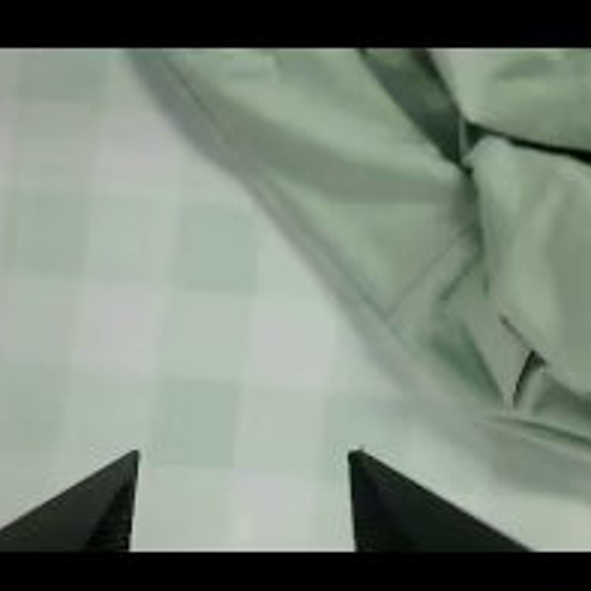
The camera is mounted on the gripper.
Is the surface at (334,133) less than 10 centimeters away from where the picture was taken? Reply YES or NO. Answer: NO
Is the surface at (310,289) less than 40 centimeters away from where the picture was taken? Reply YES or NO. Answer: YES
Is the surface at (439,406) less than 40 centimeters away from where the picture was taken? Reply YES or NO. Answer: YES
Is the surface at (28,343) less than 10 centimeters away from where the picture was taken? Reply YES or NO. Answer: NO
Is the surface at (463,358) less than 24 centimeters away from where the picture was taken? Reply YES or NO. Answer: NO
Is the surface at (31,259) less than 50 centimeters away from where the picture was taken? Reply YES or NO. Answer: YES
